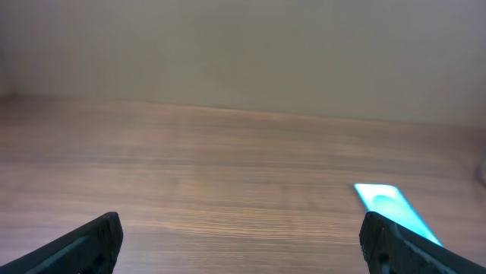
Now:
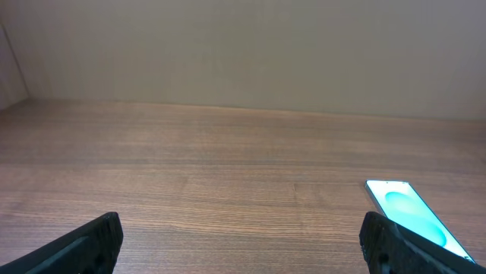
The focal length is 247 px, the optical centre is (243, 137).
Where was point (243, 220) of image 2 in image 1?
[234, 221]
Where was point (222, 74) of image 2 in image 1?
[215, 75]
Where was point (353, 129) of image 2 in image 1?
[342, 132]
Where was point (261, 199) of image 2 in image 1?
[252, 201]
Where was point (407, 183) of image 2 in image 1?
[394, 187]
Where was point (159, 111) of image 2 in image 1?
[150, 110]
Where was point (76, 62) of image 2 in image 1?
[65, 58]
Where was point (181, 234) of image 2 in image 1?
[172, 235]
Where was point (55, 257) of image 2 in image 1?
on the gripper
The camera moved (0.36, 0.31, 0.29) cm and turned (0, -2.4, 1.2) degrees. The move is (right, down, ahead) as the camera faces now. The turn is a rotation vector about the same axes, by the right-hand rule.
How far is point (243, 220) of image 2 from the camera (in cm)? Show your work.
In image 1: (234, 221)
Lens distortion: small
With the camera's turn undone = (234, 221) rotated by (0, 2.4, -1.2) degrees = (246, 221)
Shift in x = 246 - 243 = 3 px, too small to triangulate
Depth: about 31.8 cm
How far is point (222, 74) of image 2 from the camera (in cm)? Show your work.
In image 1: (215, 75)
Lens distortion: small
With the camera's turn undone = (215, 75) rotated by (0, 2.4, -1.2) degrees = (224, 76)
Shift in x = 224 - 222 = 2 px, too small to triangulate
Depth: about 60.0 cm
